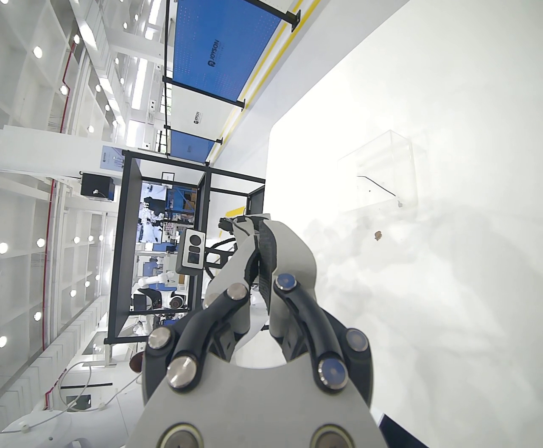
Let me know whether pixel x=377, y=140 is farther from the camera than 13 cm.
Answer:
yes
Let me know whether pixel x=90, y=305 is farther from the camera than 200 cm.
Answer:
yes
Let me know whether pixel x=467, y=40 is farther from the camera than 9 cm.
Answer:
yes
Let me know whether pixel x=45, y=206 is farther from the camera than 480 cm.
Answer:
no
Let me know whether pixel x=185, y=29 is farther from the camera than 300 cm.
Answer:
no
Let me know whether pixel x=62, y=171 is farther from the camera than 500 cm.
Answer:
no
